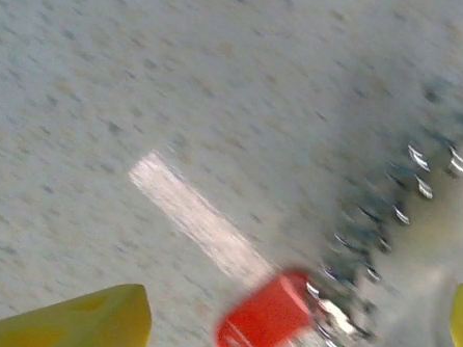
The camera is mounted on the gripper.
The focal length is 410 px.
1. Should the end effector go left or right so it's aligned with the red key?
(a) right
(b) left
(b) left
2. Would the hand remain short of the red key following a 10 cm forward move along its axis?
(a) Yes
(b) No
(b) No
